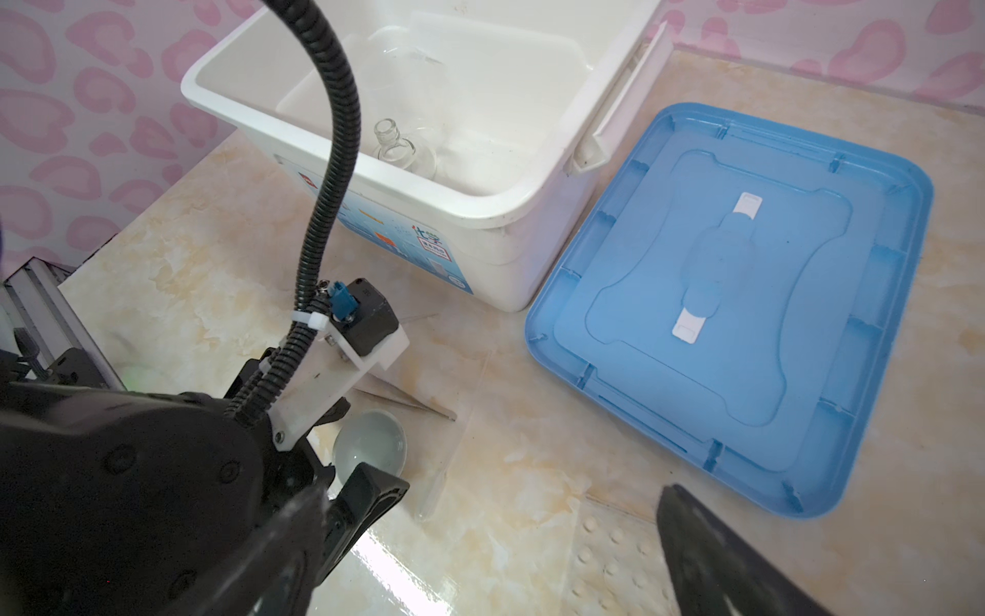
1. Does the blue lid appear somewhere other than left of the photo's centre?
1. no
2. yes
2. yes
2. Would a sideways shift to the camera's left take the gripper toward or away from the blue lid?
1. toward
2. away from
2. away from
